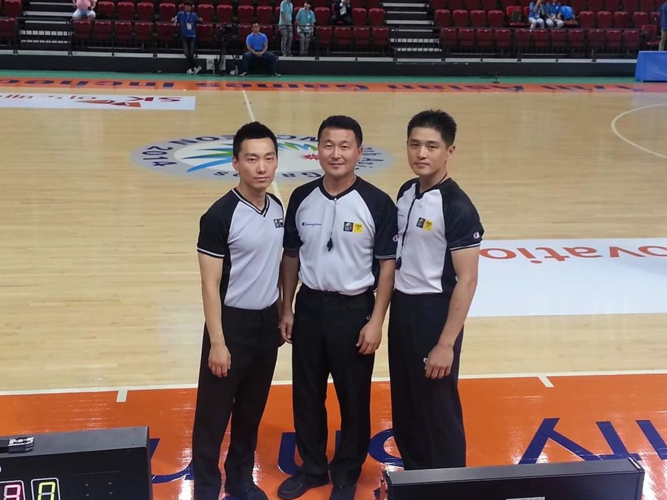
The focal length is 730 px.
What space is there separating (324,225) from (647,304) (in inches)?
141

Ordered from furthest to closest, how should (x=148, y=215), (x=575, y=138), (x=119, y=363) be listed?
(x=575, y=138), (x=148, y=215), (x=119, y=363)

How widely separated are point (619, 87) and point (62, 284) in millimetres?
16337

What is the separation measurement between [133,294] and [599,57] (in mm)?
19302

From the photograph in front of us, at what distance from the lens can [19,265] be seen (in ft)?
19.5

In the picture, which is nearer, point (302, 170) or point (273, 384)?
point (273, 384)

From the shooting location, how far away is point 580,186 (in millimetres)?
8961

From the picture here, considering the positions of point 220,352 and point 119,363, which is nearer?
point 220,352

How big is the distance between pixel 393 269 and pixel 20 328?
3039 mm

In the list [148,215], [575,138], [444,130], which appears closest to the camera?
[444,130]

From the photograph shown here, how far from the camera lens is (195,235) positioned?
6.79 metres

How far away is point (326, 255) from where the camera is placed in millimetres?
2904

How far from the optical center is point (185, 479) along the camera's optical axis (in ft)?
10.7

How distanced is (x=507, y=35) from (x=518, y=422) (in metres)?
18.8

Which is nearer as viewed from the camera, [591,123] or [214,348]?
[214,348]

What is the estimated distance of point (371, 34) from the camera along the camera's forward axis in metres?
20.3

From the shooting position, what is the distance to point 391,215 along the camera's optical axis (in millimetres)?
2898

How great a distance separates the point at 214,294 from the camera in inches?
110

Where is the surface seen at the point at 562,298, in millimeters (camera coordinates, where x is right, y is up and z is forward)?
(1748, -372, 5558)

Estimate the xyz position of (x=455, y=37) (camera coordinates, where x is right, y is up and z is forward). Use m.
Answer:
(3.47, 6.04, 20.61)

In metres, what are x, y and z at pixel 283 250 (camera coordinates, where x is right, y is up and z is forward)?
(-0.21, 0.00, 3.04)

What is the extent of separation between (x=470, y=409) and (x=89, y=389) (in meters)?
2.12

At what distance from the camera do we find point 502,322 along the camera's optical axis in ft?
16.9
